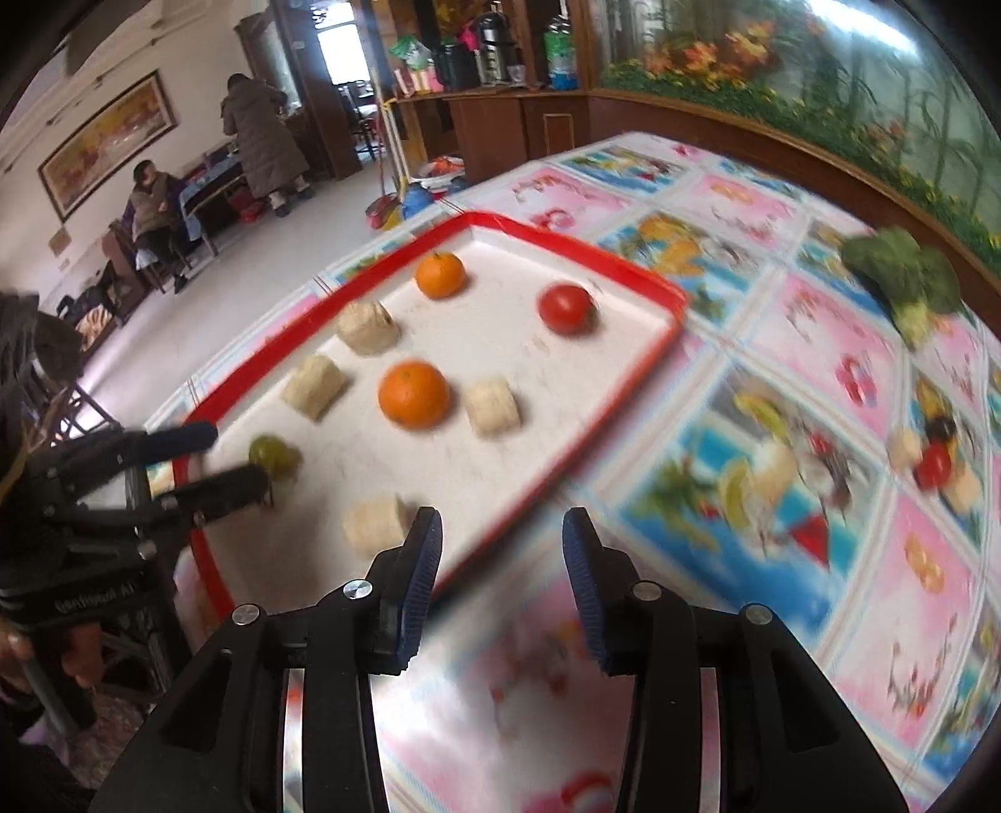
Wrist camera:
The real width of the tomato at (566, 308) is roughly 3.2 cm.
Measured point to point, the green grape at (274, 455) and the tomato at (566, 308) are 18.1 cm apart.
